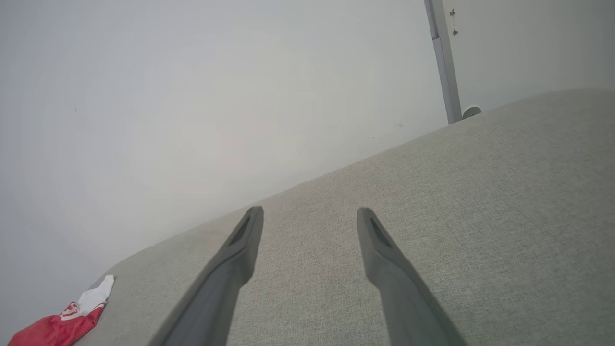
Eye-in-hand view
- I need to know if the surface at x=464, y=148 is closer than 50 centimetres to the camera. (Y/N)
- Y.
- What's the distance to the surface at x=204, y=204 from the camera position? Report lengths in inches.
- 25.8 inches.
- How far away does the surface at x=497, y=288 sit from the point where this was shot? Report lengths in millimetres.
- 166 millimetres.
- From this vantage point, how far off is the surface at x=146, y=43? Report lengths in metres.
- 0.464 metres.
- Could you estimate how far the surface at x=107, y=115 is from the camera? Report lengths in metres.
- 0.533 metres.
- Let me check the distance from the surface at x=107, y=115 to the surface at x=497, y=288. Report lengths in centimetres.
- 73.6 centimetres.
